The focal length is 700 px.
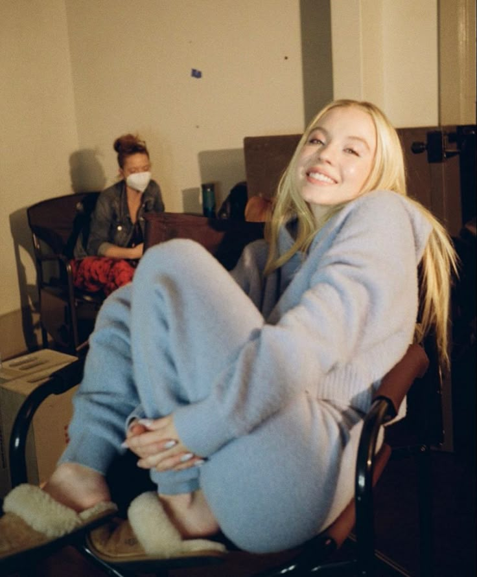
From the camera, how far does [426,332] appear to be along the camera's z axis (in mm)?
1434

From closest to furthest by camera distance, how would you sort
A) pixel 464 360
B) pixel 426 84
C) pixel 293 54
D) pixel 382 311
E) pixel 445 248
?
1. pixel 382 311
2. pixel 445 248
3. pixel 464 360
4. pixel 426 84
5. pixel 293 54

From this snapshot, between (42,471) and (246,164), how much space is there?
1598 mm

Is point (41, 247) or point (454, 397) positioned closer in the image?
point (454, 397)

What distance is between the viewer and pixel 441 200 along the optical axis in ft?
7.67

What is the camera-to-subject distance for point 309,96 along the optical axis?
11.0 ft

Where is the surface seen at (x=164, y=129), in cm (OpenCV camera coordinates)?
(-41, -88, 387)

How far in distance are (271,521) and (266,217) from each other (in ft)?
2.80

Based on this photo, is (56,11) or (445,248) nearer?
(445,248)

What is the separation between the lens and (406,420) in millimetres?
2062

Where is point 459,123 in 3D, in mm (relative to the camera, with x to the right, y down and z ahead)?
(827, -619, 2633)

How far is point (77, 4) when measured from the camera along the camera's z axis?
398 centimetres

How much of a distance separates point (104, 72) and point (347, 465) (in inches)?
135

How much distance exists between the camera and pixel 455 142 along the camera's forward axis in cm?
232

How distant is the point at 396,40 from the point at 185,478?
233cm

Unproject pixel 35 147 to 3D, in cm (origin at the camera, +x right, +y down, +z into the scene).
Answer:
(-112, -78, 389)

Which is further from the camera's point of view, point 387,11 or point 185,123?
point 185,123

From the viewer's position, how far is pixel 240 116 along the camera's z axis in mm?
3619

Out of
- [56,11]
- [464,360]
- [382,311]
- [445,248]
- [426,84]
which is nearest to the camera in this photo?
[382,311]

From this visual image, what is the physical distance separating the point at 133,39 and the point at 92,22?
0.30m

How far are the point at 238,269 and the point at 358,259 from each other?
1.27 feet

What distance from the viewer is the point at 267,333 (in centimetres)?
100

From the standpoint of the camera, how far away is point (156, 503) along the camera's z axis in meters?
1.06
